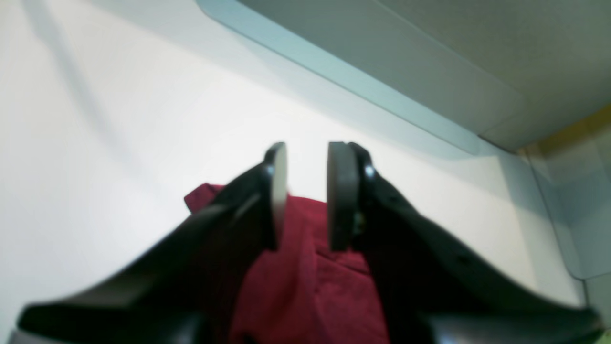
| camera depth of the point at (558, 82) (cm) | 38.9 |
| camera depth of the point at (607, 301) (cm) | 43.0 |
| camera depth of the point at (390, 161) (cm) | 37.3 |
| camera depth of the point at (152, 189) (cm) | 22.8 |
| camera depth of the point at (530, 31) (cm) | 34.1 |
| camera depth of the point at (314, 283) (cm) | 24.0 |
